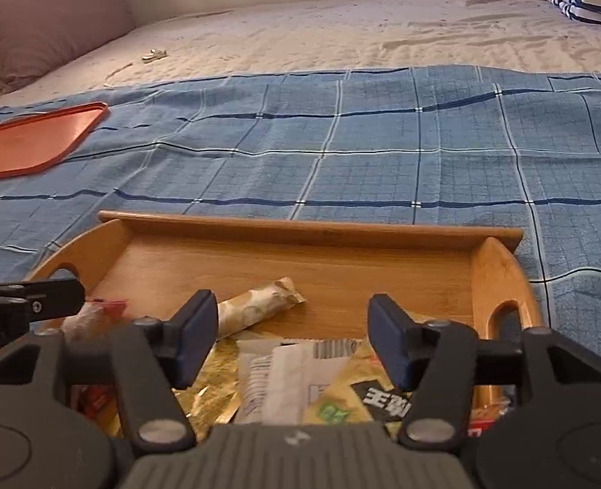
<question>Depth reading at point <165, 108>?
[A] 1.51m [B] 0.32m [C] 0.69m [D] 3.27m</question>
<answer>[C] 0.69m</answer>
<question>From the camera's point of view, is point <530, 0> or point <478, 272> farther away?
[A] point <478, 272> [B] point <530, 0></question>
<answer>[B] point <530, 0></answer>
<question>What's the distance from my viewpoint to point <138, 388>?
[A] 0.07m [B] 0.04m [C] 0.14m [D] 0.02m</question>
<answer>[A] 0.07m</answer>
